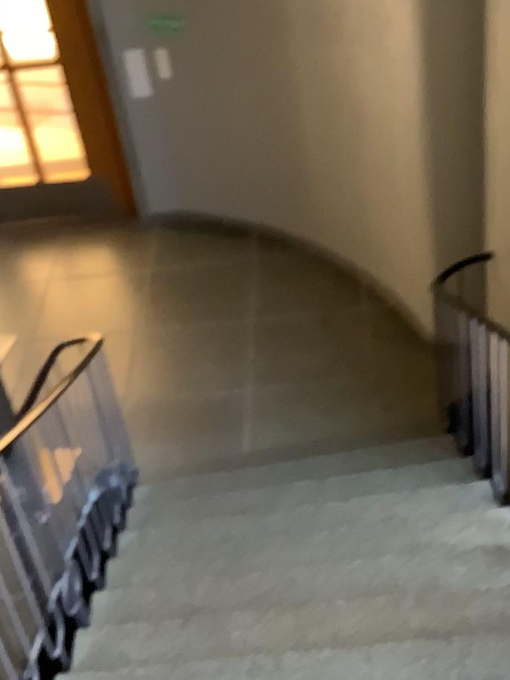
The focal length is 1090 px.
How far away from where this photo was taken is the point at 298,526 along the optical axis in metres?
4.49

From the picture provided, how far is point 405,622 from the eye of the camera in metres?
3.53

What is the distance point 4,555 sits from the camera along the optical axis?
3169 mm

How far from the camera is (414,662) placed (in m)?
3.25

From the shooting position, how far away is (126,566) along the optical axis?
4.29 m

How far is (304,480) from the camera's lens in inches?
197

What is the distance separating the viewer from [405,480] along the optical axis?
16.0 feet

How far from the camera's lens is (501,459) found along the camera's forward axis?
170 inches
